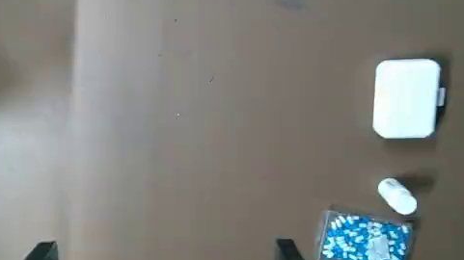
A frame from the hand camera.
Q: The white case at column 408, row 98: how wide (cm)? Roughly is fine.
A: 10 cm
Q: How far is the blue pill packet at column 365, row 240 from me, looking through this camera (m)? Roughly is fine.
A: 0.59 m
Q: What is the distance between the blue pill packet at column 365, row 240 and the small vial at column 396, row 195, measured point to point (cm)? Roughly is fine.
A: 10 cm
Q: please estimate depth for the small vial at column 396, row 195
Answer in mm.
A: 535 mm
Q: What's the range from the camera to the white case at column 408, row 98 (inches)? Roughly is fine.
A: 20 in
